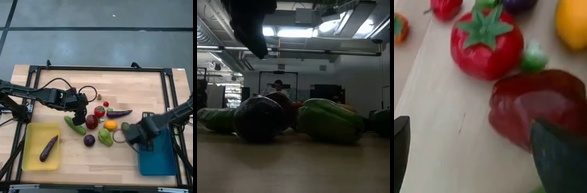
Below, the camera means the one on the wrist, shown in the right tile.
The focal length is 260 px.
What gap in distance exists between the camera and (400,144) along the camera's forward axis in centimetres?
8.7

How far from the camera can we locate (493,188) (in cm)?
26.7

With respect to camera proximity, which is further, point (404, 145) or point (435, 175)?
point (435, 175)

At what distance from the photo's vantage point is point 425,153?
0.271 metres

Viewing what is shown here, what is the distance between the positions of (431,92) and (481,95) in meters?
0.055

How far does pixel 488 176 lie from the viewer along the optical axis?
26.9 cm

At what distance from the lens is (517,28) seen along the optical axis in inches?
9.36

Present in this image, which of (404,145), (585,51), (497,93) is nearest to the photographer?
(404,145)

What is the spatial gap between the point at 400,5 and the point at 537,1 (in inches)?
6.19

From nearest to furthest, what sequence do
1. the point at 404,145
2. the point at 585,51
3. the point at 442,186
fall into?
the point at 404,145
the point at 442,186
the point at 585,51

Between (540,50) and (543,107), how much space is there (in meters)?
0.080

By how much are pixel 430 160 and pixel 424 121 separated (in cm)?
4.1

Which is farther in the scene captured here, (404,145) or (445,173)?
(445,173)

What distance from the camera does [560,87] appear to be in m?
0.216

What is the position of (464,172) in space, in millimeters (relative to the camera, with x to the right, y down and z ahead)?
(-27, 77, 269)

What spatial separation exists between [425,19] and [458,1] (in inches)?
1.79

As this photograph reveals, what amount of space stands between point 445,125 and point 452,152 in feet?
0.096

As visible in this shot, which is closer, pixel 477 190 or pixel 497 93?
pixel 497 93

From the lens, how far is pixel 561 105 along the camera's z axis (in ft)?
0.684

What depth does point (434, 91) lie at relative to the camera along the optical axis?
28.2 centimetres

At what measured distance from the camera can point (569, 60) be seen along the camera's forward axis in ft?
0.955

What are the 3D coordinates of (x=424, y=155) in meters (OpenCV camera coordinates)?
(-0.070, 0.062, 0.270)

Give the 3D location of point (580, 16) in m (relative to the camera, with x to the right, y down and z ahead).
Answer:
(0.081, -0.074, 0.252)
